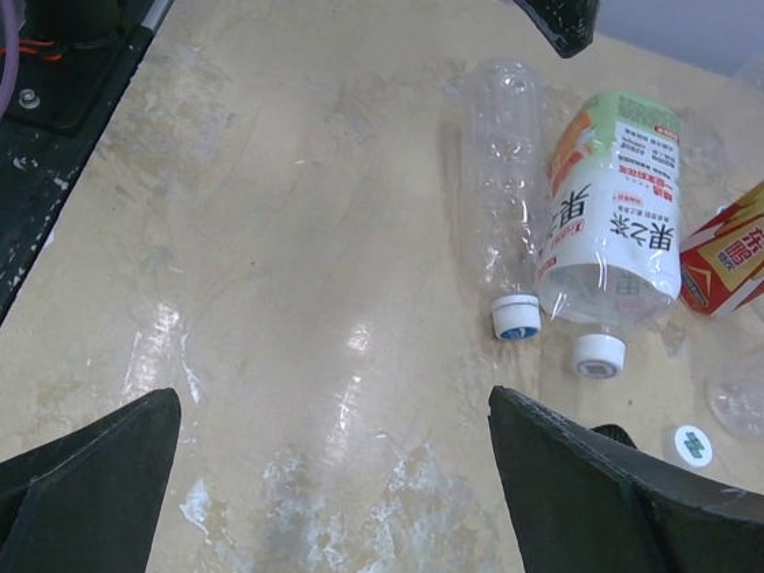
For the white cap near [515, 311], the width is 3.0 centimeters.
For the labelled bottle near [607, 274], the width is 8.2 centimeters.
